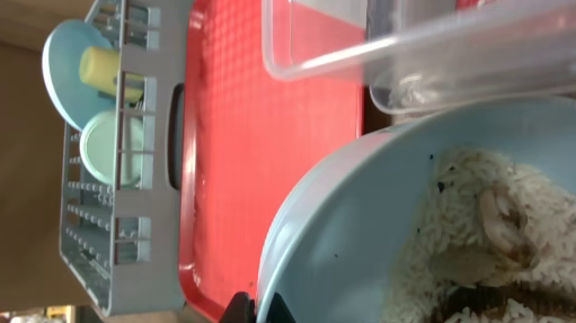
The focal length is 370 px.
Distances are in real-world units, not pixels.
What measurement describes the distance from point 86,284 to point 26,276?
1.491ft

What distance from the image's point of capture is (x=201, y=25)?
0.486 m

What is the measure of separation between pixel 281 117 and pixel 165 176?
8.32 inches

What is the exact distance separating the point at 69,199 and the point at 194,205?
49.8 cm

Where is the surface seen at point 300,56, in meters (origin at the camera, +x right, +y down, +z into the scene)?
(0.006, -0.057, 0.204)

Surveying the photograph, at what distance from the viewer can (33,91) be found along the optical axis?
86.5 centimetres

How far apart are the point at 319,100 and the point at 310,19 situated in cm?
10.5

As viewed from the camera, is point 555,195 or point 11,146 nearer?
point 555,195

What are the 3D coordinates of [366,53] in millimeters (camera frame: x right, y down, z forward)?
(31, -44, 153)

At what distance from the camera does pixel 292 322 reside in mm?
74

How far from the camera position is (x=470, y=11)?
0.124 metres

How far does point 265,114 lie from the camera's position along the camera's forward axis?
1.220 feet

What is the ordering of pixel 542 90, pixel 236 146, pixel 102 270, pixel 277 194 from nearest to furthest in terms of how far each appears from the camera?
1. pixel 542 90
2. pixel 277 194
3. pixel 236 146
4. pixel 102 270

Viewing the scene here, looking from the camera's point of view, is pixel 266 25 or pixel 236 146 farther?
pixel 236 146

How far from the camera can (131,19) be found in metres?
0.459

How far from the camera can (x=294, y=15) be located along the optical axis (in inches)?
8.21

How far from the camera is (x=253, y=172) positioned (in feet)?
1.253

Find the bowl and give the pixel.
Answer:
[373, 233]
